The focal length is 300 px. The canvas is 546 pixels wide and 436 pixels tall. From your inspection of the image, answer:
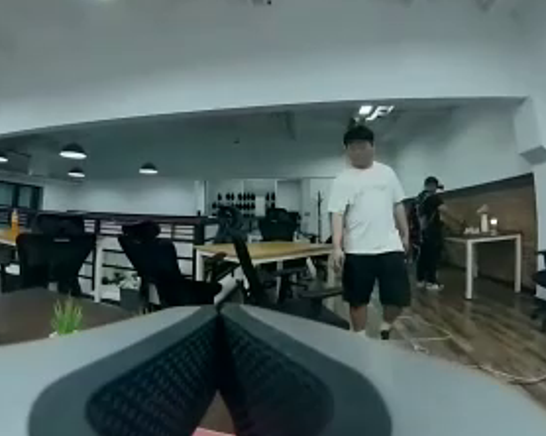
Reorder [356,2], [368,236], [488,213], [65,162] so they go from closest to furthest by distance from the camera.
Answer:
[368,236] < [356,2] < [488,213] < [65,162]

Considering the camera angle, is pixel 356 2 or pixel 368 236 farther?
pixel 356 2

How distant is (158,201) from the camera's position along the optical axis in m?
4.692

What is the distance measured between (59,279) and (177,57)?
96.50 inches

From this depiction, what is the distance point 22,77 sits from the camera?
2.990 m

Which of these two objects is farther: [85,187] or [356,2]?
[85,187]

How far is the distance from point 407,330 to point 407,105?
2.066 metres

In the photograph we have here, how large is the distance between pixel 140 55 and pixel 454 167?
4.716 meters

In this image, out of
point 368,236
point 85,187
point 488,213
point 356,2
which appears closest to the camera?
point 368,236

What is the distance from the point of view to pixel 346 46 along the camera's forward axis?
257.7 centimetres

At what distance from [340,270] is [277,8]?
8.508ft

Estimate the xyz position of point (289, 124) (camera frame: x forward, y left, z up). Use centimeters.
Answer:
(474.0, -30.2, 152.3)

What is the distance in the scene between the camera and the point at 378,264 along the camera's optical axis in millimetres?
2045

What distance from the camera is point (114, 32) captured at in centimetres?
278.7

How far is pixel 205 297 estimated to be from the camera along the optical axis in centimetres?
213.1

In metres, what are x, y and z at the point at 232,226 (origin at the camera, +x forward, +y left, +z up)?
(1.592, 0.213, -0.050)

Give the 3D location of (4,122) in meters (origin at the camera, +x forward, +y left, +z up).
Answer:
(3.077, 3.870, 1.241)

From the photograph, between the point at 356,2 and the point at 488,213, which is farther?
the point at 488,213

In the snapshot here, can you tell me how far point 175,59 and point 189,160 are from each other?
2218 mm

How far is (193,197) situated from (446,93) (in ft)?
12.215

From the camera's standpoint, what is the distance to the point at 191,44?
2.717 meters

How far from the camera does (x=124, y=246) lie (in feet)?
6.194

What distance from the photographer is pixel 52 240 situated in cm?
146.5
